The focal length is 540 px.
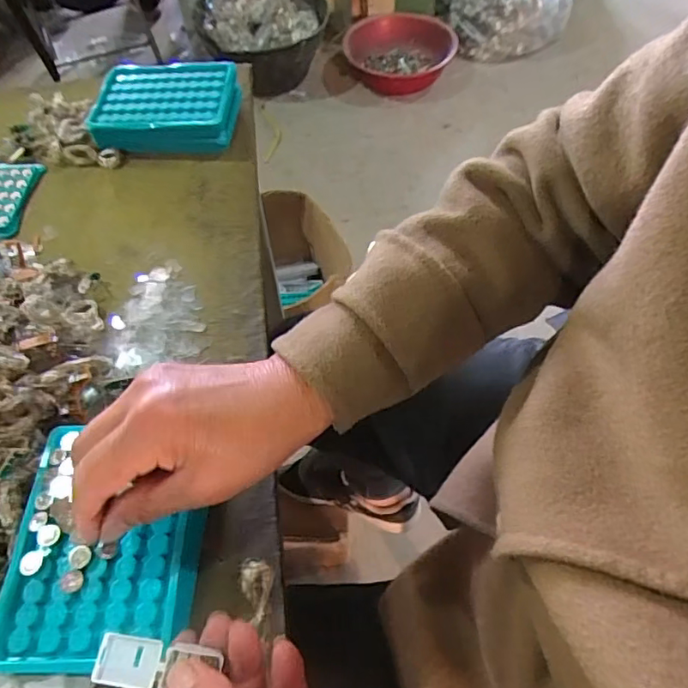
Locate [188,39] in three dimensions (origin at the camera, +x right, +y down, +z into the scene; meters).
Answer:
(-0.565, -1.106, 1.959)

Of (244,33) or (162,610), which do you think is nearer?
(162,610)

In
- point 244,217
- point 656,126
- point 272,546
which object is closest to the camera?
point 656,126

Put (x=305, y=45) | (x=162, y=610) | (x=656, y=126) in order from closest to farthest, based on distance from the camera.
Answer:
(x=656, y=126) → (x=162, y=610) → (x=305, y=45)

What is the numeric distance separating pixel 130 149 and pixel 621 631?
53.3 cm

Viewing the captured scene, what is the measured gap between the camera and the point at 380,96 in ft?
5.643

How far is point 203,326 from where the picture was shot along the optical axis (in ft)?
1.354

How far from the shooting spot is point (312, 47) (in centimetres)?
166.9

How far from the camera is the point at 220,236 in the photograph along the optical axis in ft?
1.521

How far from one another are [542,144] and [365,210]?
123.4 cm

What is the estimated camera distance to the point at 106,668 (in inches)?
9.28

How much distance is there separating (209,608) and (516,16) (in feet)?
6.378

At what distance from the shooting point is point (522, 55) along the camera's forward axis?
6.003 feet

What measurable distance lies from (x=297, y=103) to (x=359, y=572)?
1.395 m

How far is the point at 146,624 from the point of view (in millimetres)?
276

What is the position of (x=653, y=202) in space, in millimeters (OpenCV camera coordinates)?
(116, -53, 202)

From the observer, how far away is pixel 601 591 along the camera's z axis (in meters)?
0.197

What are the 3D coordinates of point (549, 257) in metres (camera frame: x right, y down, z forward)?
(0.116, -0.049, 0.306)

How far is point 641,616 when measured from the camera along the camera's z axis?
18.6 centimetres

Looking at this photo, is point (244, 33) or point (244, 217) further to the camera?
point (244, 33)

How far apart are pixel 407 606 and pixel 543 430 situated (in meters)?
0.207

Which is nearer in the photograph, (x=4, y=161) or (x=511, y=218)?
(x=511, y=218)

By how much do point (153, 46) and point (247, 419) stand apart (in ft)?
5.943
